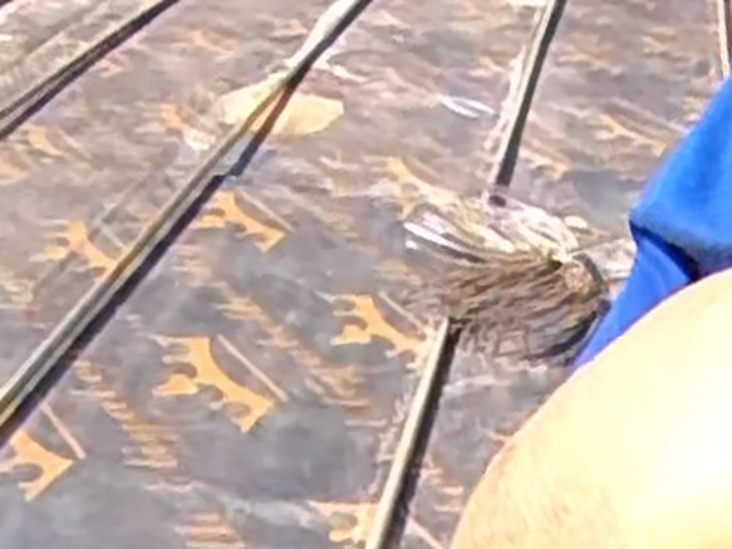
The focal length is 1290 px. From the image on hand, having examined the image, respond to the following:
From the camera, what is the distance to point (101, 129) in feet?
5.362

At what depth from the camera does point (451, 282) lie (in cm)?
126.1

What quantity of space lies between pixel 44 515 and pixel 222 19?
50.40 inches

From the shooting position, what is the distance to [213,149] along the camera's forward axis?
5.200 feet

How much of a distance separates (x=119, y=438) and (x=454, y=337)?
32.7 cm

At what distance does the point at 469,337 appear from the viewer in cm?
119.7

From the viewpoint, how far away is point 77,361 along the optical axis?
44.19 inches

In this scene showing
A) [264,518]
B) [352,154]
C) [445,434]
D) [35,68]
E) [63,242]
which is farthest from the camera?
[35,68]

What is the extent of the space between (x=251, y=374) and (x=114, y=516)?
21.9 cm

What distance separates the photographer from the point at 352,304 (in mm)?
1259

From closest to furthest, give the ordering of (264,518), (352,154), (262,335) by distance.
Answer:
(264,518) → (262,335) → (352,154)

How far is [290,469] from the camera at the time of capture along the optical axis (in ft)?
3.359

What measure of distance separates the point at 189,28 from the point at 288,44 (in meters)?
0.162

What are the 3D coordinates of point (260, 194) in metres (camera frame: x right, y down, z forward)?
(-0.120, -0.091, 1.473)

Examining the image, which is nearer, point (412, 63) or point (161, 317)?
point (161, 317)

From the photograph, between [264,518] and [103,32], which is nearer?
[264,518]

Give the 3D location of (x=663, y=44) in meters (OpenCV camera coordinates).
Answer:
(0.492, -0.380, 2.111)

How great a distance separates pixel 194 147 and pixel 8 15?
583 millimetres

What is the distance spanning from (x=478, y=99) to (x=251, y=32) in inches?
16.63

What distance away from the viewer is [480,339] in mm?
1196

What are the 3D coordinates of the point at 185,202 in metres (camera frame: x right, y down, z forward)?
(-0.200, -0.080, 1.437)

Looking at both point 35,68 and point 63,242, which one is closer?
point 63,242

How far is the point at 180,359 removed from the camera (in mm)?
1138
